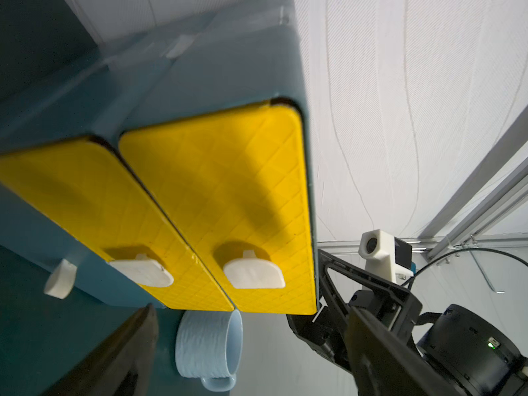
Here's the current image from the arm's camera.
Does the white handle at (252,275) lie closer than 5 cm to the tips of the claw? Yep.
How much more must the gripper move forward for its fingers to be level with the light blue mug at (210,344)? About 0.146 m.
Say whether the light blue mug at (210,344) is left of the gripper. Yep.
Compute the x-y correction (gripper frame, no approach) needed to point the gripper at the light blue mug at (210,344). Left: 0.065 m; down: 0.253 m.
